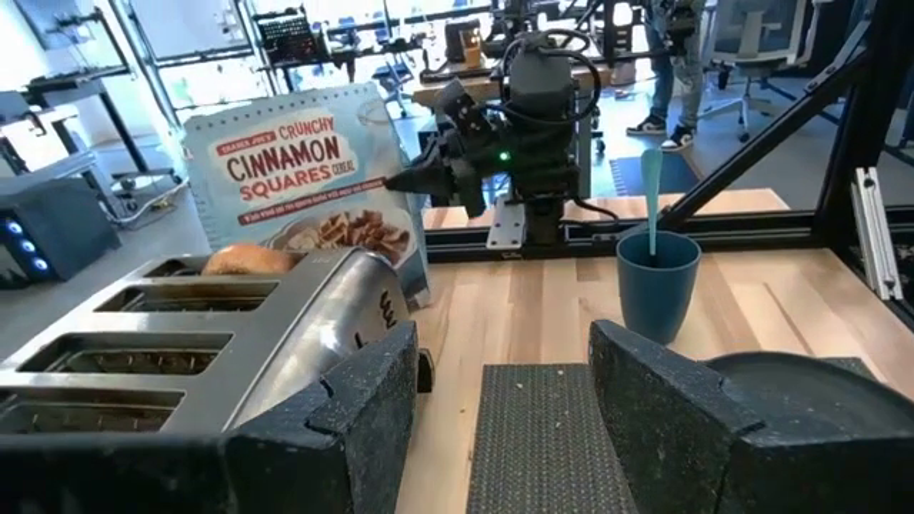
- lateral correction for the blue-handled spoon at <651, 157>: 0.186 meters to the right
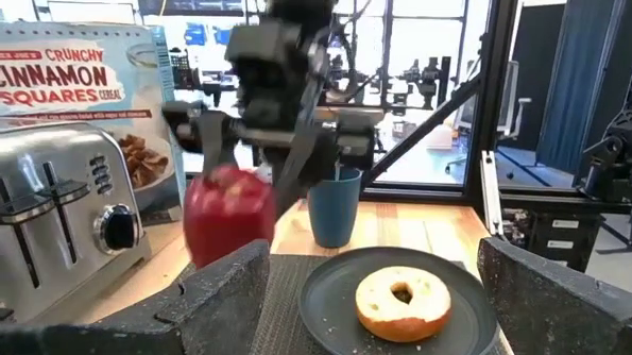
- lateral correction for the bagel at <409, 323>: 0.048 meters to the right
